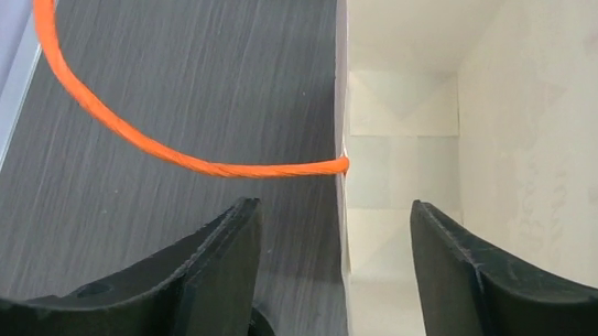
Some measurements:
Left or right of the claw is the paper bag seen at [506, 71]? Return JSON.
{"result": "right"}
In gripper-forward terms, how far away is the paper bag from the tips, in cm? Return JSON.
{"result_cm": 16.6}
